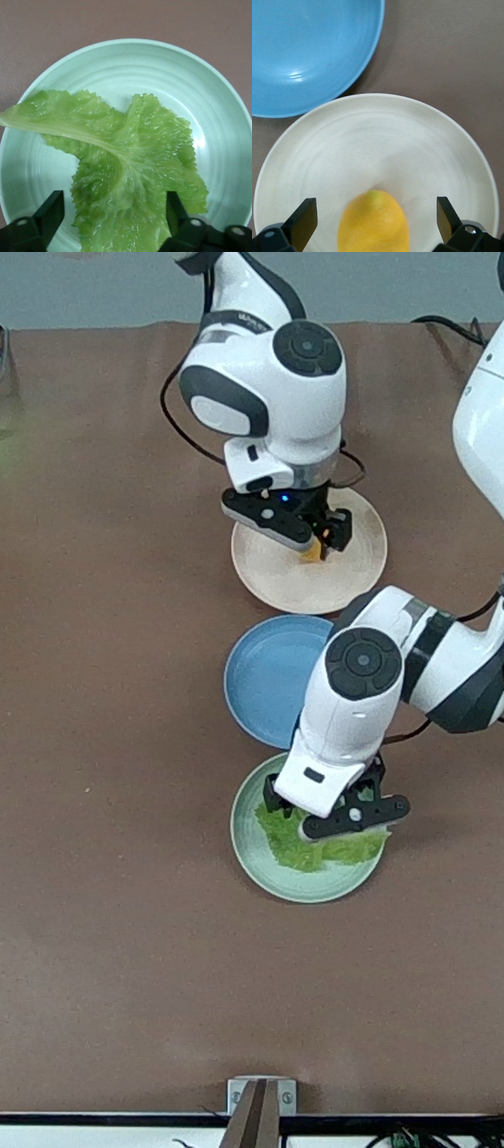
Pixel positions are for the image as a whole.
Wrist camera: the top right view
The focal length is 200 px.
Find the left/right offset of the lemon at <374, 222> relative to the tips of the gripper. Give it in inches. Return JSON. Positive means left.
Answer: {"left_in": 0.1}
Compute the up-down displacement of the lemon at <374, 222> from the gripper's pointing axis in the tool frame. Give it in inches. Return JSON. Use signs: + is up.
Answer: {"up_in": -0.9}
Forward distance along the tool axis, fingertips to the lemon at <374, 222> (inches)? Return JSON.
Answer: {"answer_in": 0.2}
